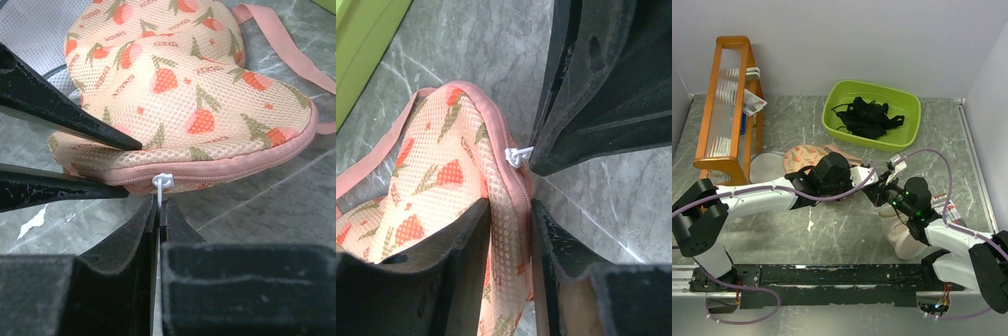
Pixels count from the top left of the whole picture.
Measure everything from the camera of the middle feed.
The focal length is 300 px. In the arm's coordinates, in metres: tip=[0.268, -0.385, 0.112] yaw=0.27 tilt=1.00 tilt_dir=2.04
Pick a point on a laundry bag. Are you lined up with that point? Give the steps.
Laundry bag: at (437, 175)
Spot straight below the gripper: (510, 205)
Error right in the picture ≈ -0.057 m
Error up in the picture ≈ 0.017 m
Picture right, in the arm's axes = (cos(yaw), sin(yaw)) = (cos(0.27), sin(0.27)) = (0.964, 0.267)
Picture up, in the arm's axes = (-sin(yaw), cos(yaw)) = (-0.267, 0.964)
Move = error right × picture right + error up × picture up = -0.057 × (0.964, 0.267) + 0.017 × (-0.267, 0.964) = (-0.059, 0.001) m
Goal = tip + move = (0.268, -0.385) + (-0.059, 0.001) = (0.209, -0.384) m
Distance to move = √((-0.059)² + 0.001²) = 0.059 m
Lined up (within 0.02 m)? 0.059 ≥ 0.02, so no
